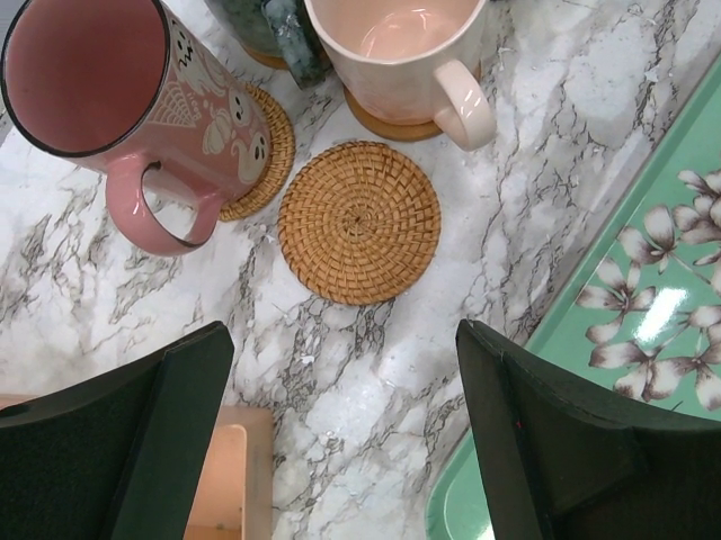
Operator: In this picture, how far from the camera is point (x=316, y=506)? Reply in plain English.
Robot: Looks like 28.8 centimetres.
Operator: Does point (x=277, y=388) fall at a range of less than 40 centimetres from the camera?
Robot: Yes
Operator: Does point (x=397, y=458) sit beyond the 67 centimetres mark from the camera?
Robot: No
